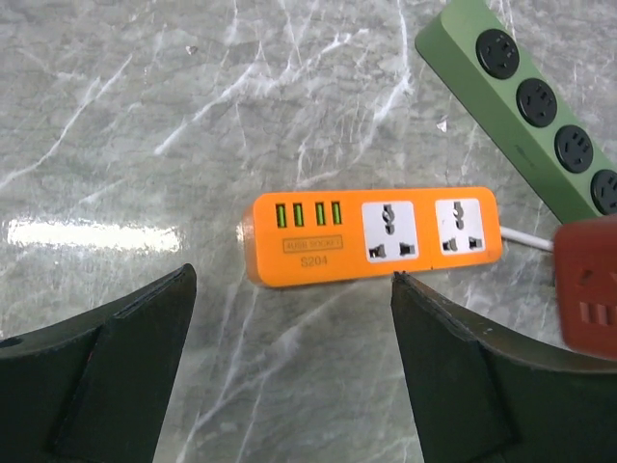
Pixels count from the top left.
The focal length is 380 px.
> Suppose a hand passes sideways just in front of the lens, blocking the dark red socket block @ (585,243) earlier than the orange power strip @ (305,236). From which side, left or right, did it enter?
right
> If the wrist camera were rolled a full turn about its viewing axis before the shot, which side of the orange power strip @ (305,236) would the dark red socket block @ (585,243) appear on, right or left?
right
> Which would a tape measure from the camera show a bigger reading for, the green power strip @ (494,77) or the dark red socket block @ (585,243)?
the green power strip
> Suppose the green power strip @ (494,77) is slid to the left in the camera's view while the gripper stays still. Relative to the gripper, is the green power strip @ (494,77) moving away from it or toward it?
toward it
